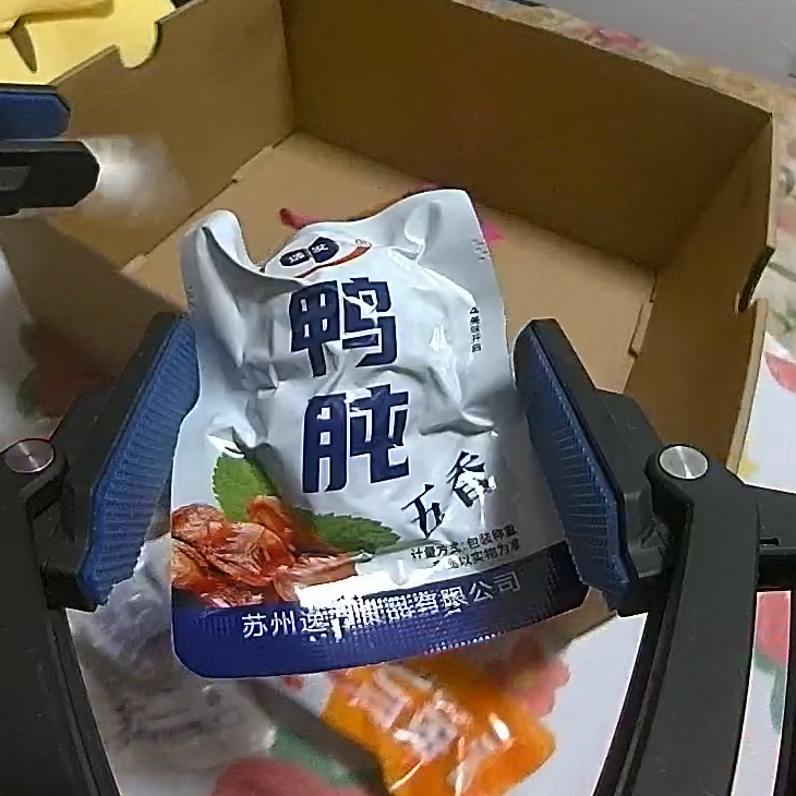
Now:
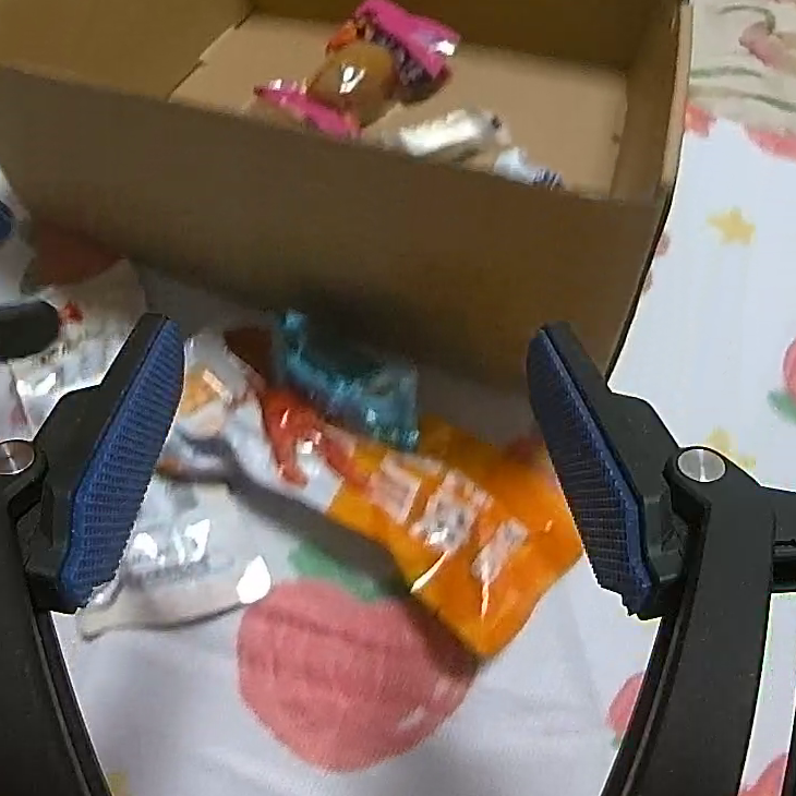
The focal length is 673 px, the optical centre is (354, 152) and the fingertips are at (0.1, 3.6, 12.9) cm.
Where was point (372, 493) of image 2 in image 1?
[362, 698]
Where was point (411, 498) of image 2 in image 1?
[398, 709]
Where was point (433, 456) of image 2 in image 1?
[422, 673]
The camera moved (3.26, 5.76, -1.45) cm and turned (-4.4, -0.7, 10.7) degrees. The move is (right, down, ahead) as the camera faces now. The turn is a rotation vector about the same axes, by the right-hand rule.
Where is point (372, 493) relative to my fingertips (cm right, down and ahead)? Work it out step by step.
In image 1: (362, 698)
Lens distortion: too large to triangulate
Depth by eye ~ 20.4 cm
Right of the camera ~ 0.6 cm
Down from the camera ~ 11.4 cm
Offset = (right, down, depth) - fingertips = (0.6, 11.4, 20.4) - (0.1, 3.6, 12.9) = (0.5, 7.8, 7.5) cm
Between the fingers? no
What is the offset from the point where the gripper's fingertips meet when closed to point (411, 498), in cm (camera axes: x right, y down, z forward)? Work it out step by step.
In image 1: (398, 709)
Lens distortion: too large to triangulate
Depth by eye ~ 20.1 cm
Right of the camera ~ 1.9 cm
Down from the camera ~ 11.5 cm
Offset = (right, down, depth) - fingertips = (1.9, 11.5, 20.1) - (0.1, 3.6, 12.9) = (1.8, 7.9, 7.2) cm
Between the fingers? no
